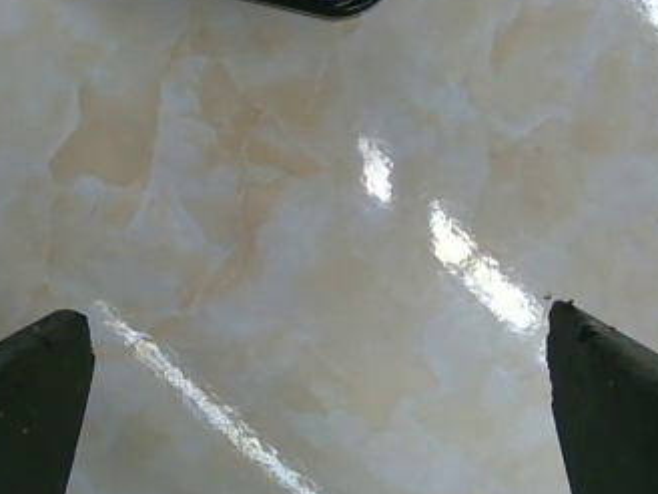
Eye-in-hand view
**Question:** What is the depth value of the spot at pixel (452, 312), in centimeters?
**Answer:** 24.9 cm from the camera.

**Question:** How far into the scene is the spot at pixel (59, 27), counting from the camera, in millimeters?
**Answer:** Around 229 mm.

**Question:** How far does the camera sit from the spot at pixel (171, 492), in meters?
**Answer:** 0.258 m.

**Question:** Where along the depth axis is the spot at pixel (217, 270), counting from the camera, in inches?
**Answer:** It's roughly 9.6 in from the lens.

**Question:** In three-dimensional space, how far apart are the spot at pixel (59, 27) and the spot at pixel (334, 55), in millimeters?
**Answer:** Around 82 mm.

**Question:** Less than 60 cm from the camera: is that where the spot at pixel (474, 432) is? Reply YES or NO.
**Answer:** YES

